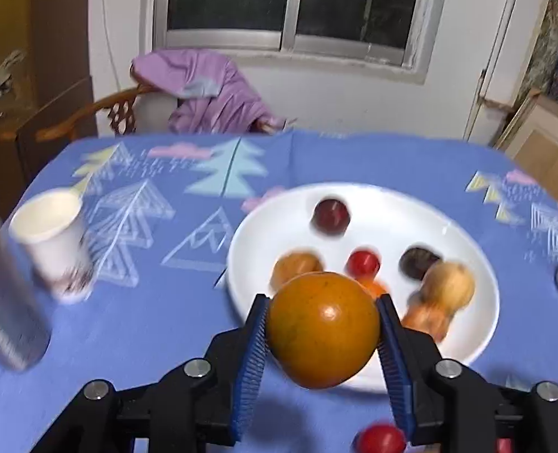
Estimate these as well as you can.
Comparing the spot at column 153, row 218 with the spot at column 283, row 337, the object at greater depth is the spot at column 153, row 218.
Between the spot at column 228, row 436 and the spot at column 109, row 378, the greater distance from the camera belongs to the spot at column 109, row 378.
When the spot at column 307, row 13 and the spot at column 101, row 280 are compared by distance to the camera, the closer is the spot at column 101, row 280.
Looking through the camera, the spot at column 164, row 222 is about thirty-eight centimetres away.
